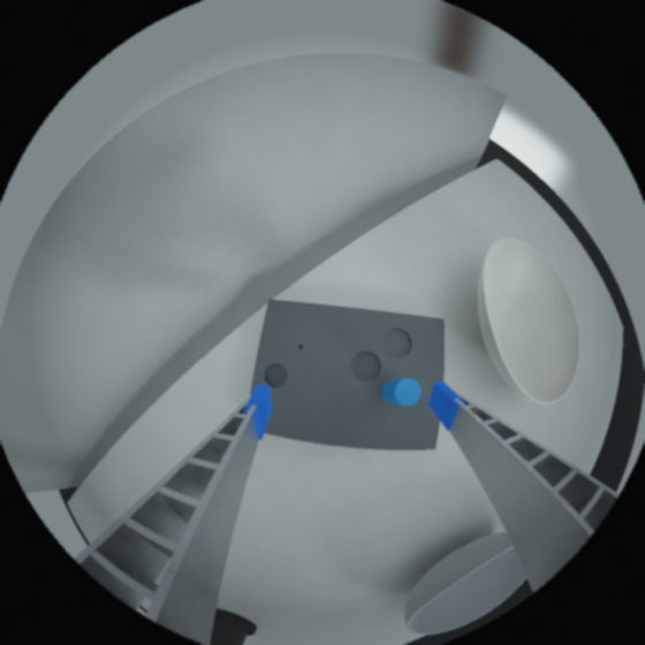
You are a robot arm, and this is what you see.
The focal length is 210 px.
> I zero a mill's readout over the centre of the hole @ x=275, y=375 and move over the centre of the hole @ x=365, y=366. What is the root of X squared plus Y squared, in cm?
8.4 centimetres.
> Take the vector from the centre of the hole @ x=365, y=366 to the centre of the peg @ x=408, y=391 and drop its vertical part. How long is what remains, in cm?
3.4 centimetres.
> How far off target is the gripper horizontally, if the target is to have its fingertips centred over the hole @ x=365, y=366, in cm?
3.0 centimetres.
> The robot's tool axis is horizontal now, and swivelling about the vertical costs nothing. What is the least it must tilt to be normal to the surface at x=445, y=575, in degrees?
9°.
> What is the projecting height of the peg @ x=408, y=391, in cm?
4.6 centimetres.
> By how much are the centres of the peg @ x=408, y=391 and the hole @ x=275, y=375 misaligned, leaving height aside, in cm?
10.8 centimetres.
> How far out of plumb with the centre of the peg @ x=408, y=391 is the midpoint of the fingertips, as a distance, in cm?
4.0 centimetres.
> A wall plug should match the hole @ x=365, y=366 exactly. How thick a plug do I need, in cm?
2.8 centimetres.
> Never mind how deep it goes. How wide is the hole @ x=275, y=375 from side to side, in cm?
2.3 centimetres.
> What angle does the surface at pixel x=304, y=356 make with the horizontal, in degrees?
0°.
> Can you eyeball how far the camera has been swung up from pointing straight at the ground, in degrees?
18°.
